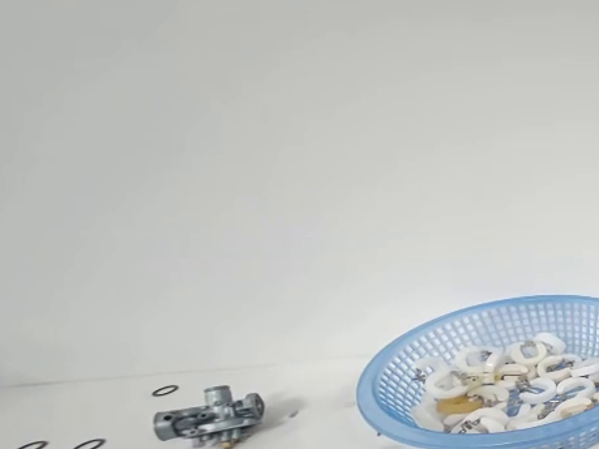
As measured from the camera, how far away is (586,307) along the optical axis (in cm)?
43.1

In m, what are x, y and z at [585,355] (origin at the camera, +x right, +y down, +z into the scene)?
(0.261, 0.184, 0.417)

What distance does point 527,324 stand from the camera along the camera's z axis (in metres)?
0.478

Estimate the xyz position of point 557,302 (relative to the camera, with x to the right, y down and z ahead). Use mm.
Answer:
(239, 101, 456)

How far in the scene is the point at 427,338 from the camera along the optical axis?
0.485m

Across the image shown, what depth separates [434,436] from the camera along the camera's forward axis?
0.301 metres

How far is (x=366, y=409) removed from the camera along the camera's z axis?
14.29 inches

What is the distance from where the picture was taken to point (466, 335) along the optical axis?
49.5 cm

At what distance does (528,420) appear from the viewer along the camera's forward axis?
335 mm

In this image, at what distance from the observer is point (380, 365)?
16.94 inches

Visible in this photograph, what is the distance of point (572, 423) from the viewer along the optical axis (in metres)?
0.251
